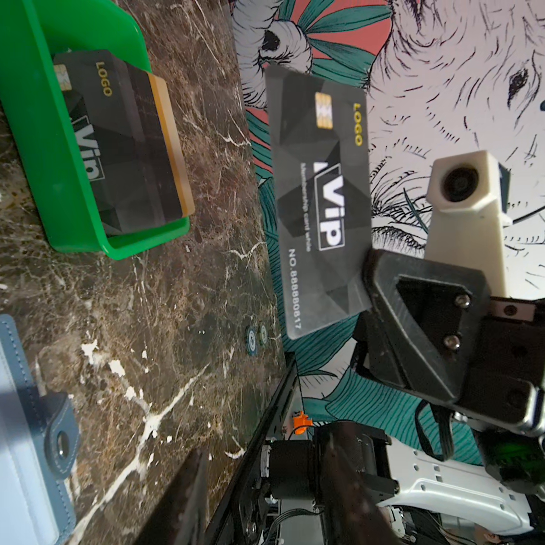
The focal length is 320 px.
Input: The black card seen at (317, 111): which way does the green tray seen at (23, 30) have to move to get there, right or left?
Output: Right.
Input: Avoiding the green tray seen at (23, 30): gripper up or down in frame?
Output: Down.
